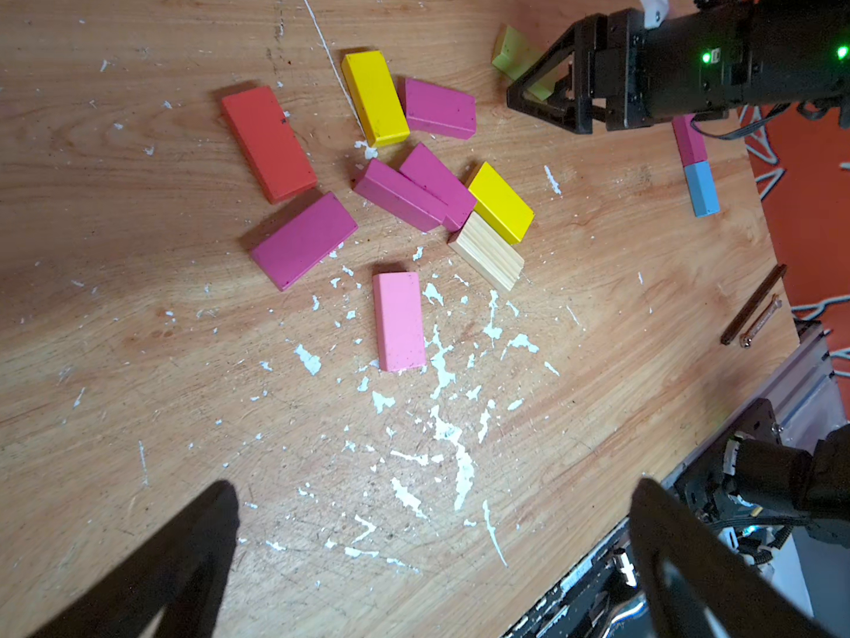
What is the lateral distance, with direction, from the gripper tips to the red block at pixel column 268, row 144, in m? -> Left 0.097 m
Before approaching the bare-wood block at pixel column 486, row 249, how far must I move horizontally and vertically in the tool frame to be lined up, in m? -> Right 0.040 m; down 0.027 m
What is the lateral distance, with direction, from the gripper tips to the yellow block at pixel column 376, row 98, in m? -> Left 0.039 m
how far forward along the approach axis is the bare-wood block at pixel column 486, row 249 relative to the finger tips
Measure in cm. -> 21.0 cm
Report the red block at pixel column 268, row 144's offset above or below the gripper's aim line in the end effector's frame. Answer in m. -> Up 0.049 m
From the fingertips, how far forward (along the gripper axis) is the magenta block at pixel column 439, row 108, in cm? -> 24.9 cm
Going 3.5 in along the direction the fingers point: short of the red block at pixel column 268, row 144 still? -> Yes
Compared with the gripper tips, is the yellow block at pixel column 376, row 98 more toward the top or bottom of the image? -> Top
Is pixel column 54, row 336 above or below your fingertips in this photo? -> Above
